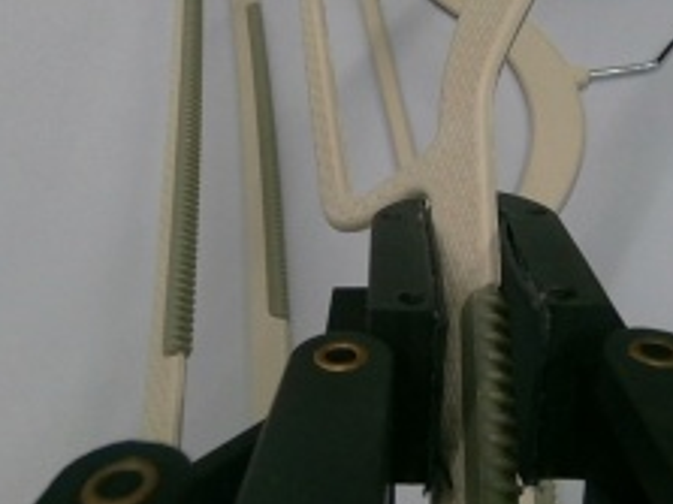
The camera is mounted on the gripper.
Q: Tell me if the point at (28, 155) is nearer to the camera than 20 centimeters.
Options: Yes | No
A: No
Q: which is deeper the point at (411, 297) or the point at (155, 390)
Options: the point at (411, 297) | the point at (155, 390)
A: the point at (155, 390)
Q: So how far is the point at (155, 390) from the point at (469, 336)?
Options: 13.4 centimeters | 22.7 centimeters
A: 13.4 centimeters
